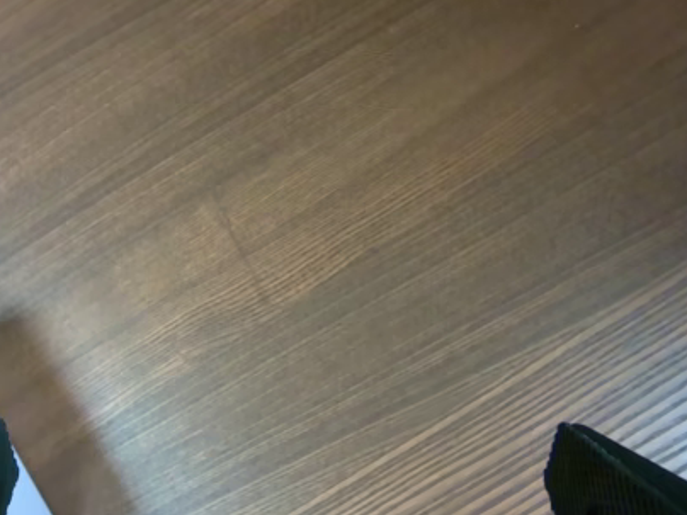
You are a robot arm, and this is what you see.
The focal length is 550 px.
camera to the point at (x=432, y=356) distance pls Its depth is about 382 millimetres.
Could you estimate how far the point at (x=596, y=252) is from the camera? I'd estimate 388 millimetres.
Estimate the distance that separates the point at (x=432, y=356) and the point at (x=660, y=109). Somewhere around 231 millimetres.
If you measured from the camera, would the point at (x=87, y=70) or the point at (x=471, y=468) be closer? The point at (x=471, y=468), it seems.
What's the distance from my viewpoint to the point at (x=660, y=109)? Around 401 millimetres.
